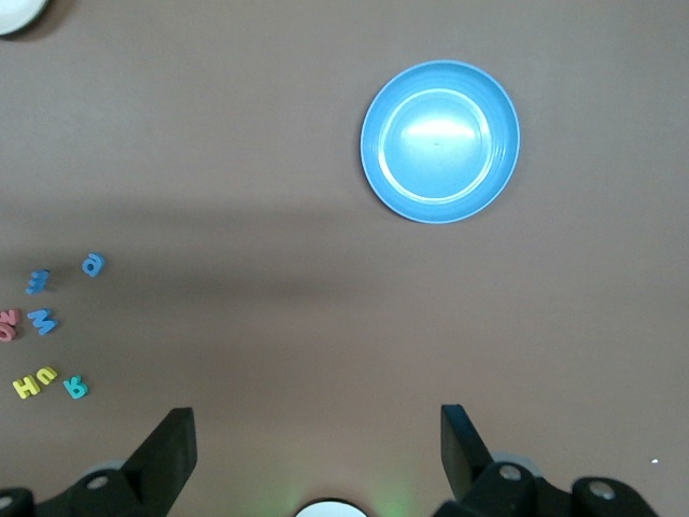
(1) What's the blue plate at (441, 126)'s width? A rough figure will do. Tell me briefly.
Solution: Width-wise, the blue plate at (441, 126) comes in at 0.20 m.
